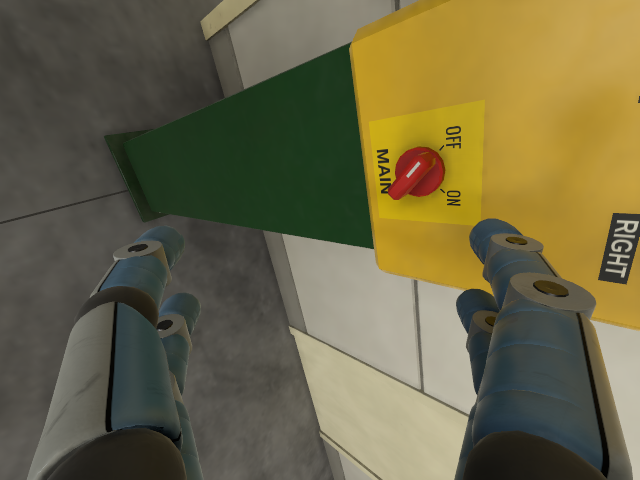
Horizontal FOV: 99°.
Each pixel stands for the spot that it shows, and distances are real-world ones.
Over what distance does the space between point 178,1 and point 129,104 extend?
43.4 centimetres

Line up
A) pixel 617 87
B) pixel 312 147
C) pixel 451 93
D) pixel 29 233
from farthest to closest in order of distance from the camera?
pixel 29 233, pixel 312 147, pixel 451 93, pixel 617 87

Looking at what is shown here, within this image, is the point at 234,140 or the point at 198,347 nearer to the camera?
the point at 234,140

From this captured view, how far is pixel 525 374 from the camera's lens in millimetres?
48

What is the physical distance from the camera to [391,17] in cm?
19.3

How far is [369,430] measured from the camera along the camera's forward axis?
1.498 metres

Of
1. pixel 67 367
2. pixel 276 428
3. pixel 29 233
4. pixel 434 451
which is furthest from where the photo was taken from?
pixel 276 428

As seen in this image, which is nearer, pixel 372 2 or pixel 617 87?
pixel 617 87

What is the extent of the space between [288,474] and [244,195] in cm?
204.0

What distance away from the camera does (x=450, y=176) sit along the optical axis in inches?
7.97

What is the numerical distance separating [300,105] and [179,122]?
1.222 ft

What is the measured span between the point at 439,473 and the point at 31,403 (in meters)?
1.575

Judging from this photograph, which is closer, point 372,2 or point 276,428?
point 372,2

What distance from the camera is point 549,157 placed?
162 millimetres

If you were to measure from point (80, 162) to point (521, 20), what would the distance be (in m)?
1.120

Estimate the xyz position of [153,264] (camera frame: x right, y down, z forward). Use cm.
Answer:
(-5.9, 0.9, 9.6)

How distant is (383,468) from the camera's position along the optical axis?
1569 mm

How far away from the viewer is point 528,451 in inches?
1.44

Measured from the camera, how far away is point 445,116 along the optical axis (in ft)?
0.619

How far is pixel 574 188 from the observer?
0.160m

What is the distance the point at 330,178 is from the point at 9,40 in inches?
39.73

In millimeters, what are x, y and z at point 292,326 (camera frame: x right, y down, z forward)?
(-160, 504, 1598)

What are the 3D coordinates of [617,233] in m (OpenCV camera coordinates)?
(0.169, -0.004, 0.155)
